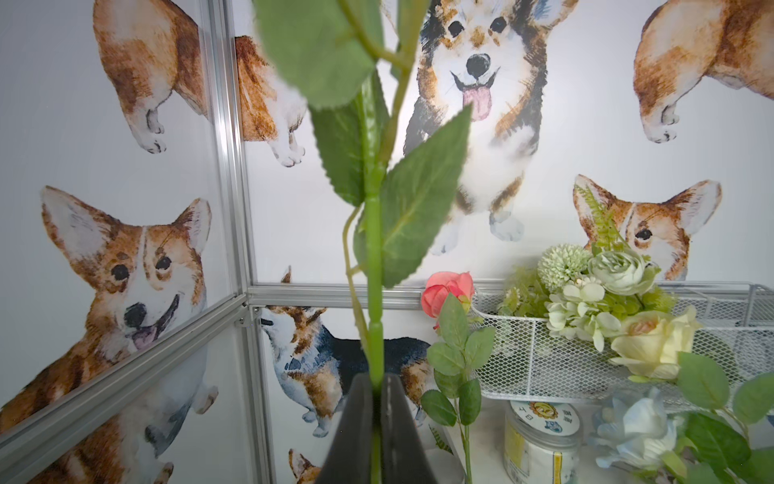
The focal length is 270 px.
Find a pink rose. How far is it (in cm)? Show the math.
Position in the image: (444, 283)
Edges: (421, 298), (473, 288)
Span in pixels = sqrt((473 - 421)**2 + (298 - 288)**2) = 53 px
Real span ~ 7.0 cm
Distance from the camera = focal length * real span / span in pixels = 270 * 7.0 / 53 = 35.7 cm
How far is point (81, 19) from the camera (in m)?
0.26
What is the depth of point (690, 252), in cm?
41.6
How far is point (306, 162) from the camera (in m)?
0.47
